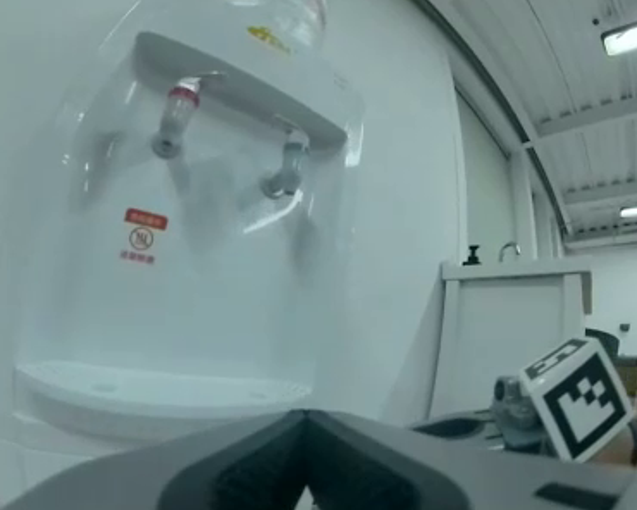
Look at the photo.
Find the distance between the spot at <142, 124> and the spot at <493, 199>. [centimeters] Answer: about 234.8cm
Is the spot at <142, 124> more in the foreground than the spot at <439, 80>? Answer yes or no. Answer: yes
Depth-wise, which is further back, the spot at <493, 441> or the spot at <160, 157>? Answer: the spot at <160, 157>
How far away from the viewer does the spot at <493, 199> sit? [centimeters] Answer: about 190.4cm
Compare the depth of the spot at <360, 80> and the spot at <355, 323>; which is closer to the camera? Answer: the spot at <355, 323>
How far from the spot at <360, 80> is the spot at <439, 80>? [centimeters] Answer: about 79.5cm
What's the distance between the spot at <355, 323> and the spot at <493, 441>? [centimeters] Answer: about 52.0cm
